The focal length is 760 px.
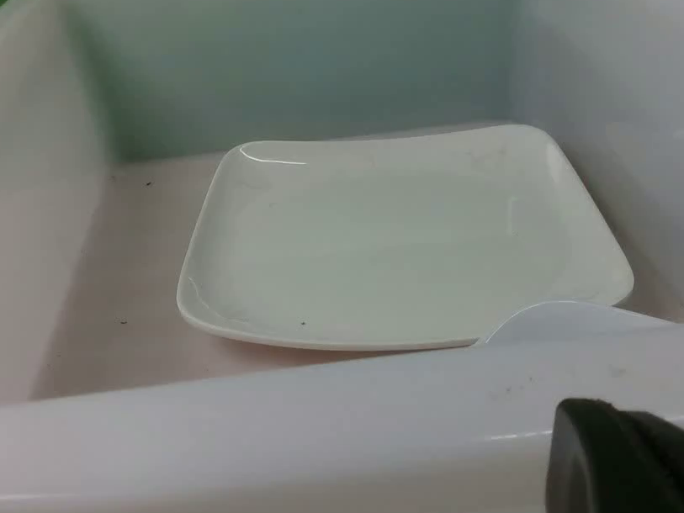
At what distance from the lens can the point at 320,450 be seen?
150mm

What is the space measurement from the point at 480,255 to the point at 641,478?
35.0cm

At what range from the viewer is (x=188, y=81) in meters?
0.579

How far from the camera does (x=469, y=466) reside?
14.9 centimetres

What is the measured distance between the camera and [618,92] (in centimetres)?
44.3

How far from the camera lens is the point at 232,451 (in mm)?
151

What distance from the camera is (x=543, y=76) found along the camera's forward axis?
0.545 m

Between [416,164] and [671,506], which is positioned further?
[416,164]

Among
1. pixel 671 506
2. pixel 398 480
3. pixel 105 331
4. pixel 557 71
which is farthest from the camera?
pixel 557 71

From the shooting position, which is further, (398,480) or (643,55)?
(643,55)

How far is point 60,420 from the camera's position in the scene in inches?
6.31

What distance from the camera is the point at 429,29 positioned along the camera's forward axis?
1.872 ft

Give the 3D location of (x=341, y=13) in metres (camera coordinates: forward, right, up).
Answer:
(0.563, -0.001, 0.179)

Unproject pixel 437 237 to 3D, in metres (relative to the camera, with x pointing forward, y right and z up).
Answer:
(0.457, 0.058, 0.011)

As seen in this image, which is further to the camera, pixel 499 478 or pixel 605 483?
pixel 499 478

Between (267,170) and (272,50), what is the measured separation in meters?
0.098

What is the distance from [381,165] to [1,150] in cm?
24.9

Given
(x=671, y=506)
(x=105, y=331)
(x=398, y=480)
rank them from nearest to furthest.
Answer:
(x=671, y=506), (x=398, y=480), (x=105, y=331)

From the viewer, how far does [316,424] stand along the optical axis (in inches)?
6.13

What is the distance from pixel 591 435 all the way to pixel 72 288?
0.403m

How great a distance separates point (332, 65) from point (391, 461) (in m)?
0.472

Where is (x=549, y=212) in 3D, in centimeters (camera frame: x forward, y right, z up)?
(46.3, 12.6, 2.7)

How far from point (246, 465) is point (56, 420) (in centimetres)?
4.4
